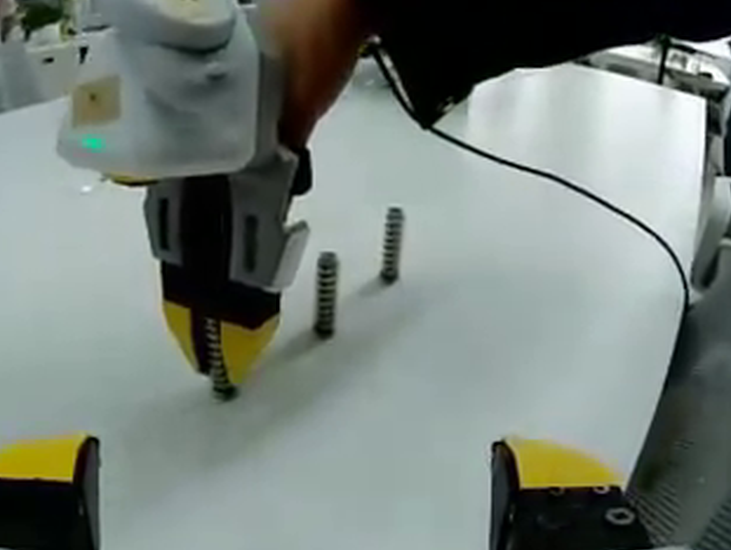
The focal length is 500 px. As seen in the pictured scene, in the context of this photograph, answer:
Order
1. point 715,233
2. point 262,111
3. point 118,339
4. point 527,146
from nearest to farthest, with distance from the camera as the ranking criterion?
point 262,111
point 118,339
point 527,146
point 715,233

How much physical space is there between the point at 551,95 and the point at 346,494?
1.158m

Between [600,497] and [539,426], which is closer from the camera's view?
[600,497]

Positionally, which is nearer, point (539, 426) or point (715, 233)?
point (539, 426)

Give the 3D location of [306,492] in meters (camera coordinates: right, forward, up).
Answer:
(-0.026, 0.228, -0.108)

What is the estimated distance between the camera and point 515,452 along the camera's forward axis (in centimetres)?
10.7

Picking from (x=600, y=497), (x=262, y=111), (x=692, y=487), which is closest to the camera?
(x=600, y=497)

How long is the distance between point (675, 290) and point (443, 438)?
0.940ft

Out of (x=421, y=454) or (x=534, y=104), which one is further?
(x=534, y=104)

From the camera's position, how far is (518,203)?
535mm

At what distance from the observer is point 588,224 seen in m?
0.503

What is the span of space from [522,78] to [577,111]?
0.367 metres

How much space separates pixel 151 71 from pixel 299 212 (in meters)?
0.356

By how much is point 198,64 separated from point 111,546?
20.9 cm

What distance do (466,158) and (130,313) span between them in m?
0.485

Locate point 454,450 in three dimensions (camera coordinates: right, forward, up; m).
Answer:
(0.050, 0.256, -0.095)

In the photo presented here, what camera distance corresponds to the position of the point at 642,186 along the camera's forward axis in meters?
0.616

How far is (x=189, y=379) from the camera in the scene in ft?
0.933

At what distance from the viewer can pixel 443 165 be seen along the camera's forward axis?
24.85 inches

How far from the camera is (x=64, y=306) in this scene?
328mm

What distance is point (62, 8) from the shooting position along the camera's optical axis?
2.671 meters

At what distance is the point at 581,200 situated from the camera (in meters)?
0.555

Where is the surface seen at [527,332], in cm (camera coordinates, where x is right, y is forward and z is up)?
(11.7, 34.5, -4.3)
